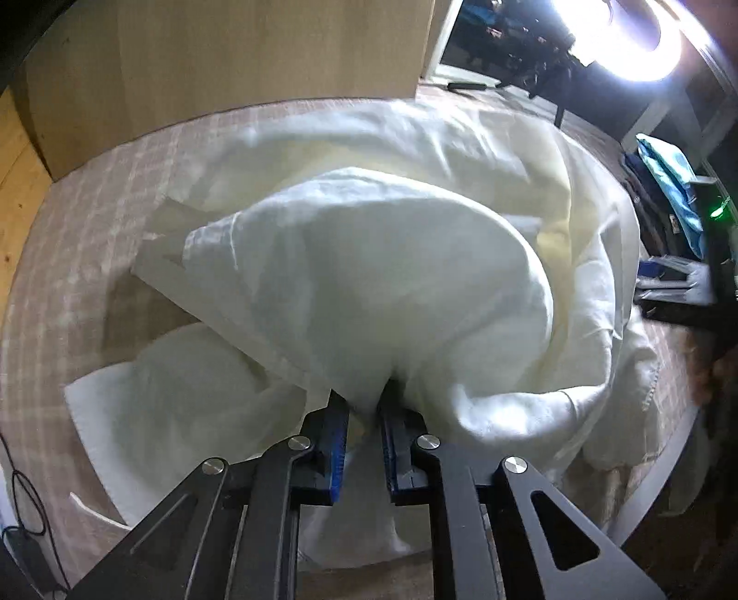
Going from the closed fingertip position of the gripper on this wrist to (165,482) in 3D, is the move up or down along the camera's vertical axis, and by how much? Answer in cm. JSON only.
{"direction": "down", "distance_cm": 7.7}

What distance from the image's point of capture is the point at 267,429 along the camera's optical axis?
0.479ft

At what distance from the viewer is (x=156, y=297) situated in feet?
0.565

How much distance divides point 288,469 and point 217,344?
0.122 metres

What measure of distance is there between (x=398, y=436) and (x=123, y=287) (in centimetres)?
23.2

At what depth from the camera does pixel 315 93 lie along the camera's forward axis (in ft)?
0.949

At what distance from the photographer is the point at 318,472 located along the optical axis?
64 millimetres

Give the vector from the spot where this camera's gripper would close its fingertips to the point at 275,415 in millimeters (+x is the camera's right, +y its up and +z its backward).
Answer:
(-50, -25, -17)

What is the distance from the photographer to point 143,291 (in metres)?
0.171

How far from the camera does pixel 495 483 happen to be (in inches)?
2.28

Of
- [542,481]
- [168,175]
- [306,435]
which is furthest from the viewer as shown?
[168,175]

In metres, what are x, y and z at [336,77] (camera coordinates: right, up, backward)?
(-0.038, 0.299, -0.274)

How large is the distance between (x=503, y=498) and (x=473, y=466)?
13mm

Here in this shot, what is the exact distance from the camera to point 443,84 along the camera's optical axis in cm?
38.4

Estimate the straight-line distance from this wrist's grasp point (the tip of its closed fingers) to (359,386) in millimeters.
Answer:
27

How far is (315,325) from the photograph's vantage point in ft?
0.336

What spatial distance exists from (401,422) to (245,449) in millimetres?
111

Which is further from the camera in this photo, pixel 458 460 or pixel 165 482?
pixel 165 482

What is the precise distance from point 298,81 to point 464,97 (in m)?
0.298

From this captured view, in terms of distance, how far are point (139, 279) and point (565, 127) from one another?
34.07 inches

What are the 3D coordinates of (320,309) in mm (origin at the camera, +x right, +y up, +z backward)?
(-16, 0, -102)

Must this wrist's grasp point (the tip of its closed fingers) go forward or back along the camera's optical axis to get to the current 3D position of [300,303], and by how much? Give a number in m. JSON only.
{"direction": "back", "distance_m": 0.029}

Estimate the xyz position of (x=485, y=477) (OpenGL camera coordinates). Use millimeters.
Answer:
(31, -44, -60)

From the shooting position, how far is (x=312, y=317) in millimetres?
102

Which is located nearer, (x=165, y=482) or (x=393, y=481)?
(x=393, y=481)

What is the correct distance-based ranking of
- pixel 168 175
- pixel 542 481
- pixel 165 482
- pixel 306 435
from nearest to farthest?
pixel 542 481
pixel 306 435
pixel 165 482
pixel 168 175
